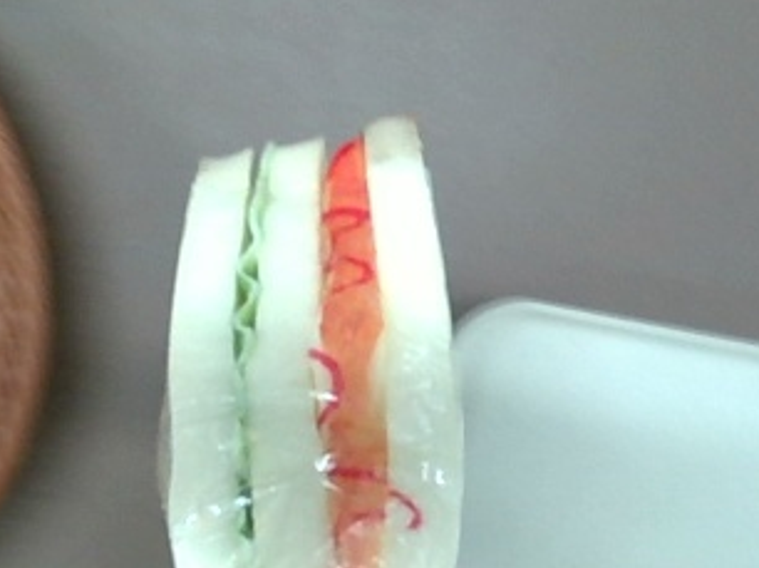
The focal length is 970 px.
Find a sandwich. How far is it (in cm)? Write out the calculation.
Pixel: (316, 517)
Edges: (172, 550), (457, 550)
Size in the image = 457 - 172 = 285 px
Physical size ≈ 4.1 cm
Depth = focal length · physical size / size in the image = 970 · 4.1 / 285 = 14.0 cm
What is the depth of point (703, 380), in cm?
39.9
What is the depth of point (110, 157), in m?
0.39
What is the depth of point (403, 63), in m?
0.38
